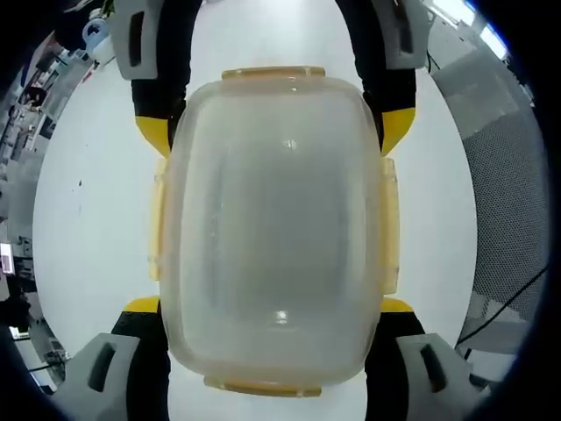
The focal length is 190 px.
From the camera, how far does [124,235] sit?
159 mm

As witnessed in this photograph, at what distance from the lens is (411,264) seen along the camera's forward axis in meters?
0.133

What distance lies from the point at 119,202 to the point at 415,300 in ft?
1.123

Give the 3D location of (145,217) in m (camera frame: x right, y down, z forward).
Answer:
(-0.136, 0.005, 0.159)

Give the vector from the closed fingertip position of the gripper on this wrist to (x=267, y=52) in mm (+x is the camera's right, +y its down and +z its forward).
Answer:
(-8, -266, 57)

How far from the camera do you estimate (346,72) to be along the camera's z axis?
16.7 centimetres

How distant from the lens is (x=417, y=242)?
135 mm

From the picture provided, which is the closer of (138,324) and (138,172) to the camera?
(138,324)

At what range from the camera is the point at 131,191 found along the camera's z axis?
0.166 m

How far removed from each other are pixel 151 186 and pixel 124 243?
2.98 inches

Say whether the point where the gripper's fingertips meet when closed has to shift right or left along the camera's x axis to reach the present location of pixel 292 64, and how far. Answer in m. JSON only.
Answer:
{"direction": "right", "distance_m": 0.023}

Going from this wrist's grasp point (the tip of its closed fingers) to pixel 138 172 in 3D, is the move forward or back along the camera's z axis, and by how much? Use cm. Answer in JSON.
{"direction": "forward", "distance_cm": 4.4}

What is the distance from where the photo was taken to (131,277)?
0.152m

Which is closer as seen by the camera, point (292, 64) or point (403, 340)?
point (403, 340)

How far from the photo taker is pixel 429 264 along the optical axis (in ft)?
0.429

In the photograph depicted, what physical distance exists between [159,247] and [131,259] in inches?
5.29

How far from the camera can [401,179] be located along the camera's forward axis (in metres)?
0.145

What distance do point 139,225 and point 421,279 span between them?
0.291 m

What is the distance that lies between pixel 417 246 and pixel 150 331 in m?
0.205

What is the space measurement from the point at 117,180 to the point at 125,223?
0.064 metres

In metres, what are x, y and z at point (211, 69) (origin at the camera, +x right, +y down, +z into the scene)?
(-0.085, -0.190, 0.183)

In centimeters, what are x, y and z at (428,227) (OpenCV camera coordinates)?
(15.0, 1.5, 13.6)

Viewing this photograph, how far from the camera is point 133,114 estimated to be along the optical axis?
7.35 inches

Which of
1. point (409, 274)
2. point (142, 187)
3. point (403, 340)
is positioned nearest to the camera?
point (403, 340)

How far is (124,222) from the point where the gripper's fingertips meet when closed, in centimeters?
18.0

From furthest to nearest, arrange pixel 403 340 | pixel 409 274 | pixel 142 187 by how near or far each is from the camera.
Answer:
1. pixel 142 187
2. pixel 409 274
3. pixel 403 340

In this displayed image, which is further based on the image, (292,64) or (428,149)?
(292,64)
